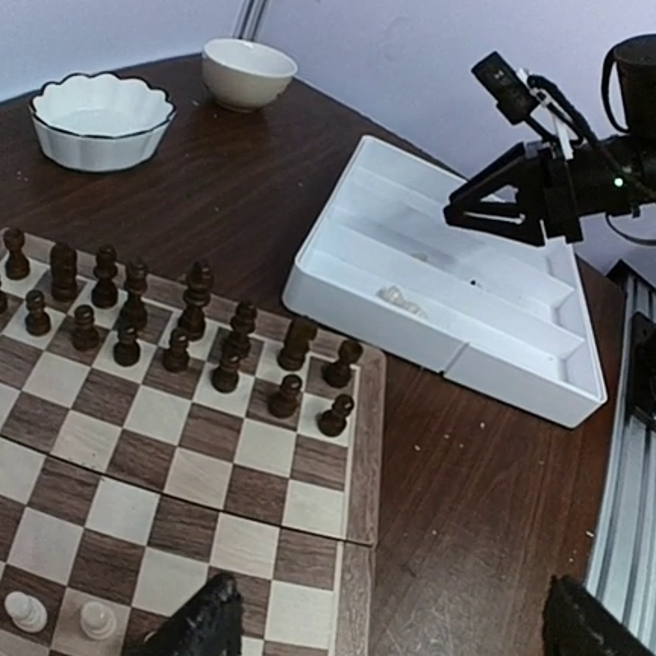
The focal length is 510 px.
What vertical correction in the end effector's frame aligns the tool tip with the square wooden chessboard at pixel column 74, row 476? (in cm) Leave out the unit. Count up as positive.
-5.8
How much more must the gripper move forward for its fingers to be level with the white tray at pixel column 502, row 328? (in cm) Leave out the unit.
35.9
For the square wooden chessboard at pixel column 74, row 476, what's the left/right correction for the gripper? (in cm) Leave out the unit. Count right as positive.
-15.3
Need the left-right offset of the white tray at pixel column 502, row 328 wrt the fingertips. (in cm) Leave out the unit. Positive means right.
9.7
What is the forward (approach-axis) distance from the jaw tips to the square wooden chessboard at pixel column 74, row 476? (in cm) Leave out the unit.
9.7
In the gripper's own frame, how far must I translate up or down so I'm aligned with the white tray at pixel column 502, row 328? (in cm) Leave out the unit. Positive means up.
-9.2
